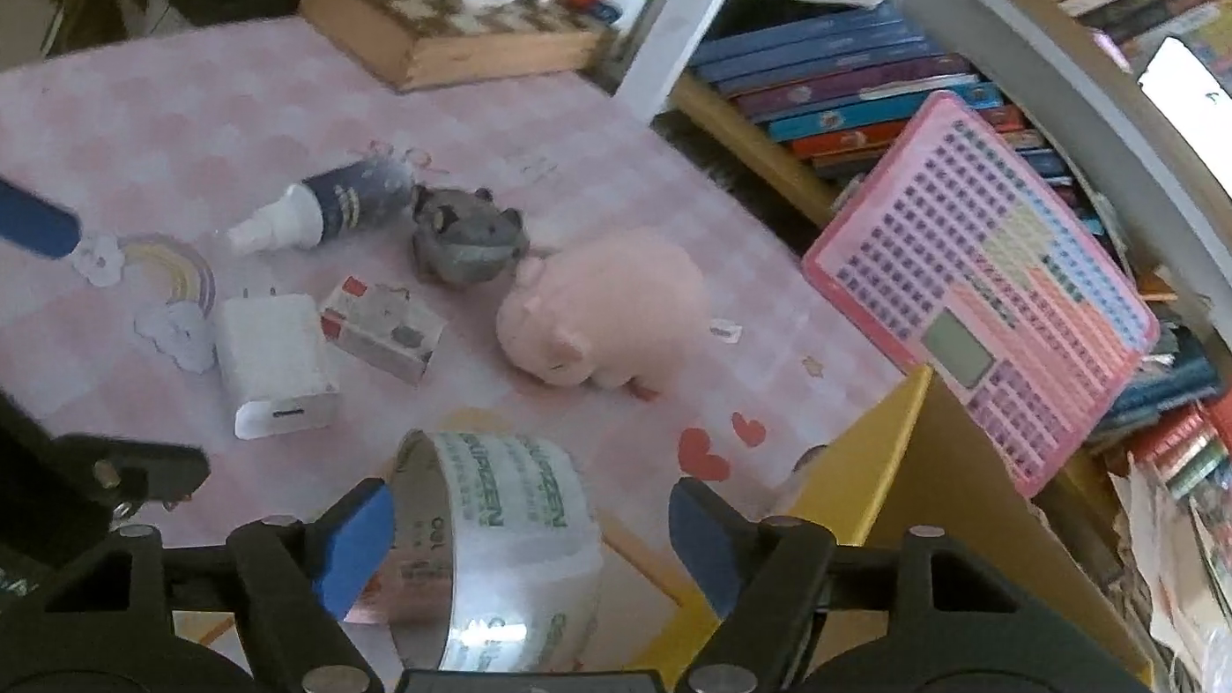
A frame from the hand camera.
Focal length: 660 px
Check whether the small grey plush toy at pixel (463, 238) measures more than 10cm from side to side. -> No.
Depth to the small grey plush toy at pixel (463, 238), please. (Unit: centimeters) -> About 30.5cm.
